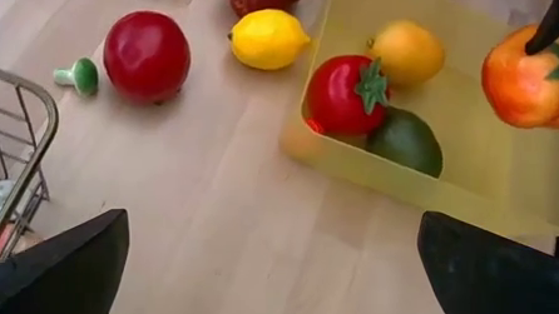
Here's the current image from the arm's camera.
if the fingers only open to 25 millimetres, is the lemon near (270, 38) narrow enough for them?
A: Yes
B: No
B
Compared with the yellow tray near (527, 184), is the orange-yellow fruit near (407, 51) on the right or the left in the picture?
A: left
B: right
A
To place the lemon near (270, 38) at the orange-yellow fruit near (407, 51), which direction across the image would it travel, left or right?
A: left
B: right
B
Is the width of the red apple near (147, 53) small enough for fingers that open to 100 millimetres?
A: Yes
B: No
A
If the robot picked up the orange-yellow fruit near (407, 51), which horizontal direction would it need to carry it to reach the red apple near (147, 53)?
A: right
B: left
B
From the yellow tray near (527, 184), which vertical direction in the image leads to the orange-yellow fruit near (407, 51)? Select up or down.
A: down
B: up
B
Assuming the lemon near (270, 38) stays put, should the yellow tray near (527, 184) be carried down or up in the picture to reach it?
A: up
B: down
A
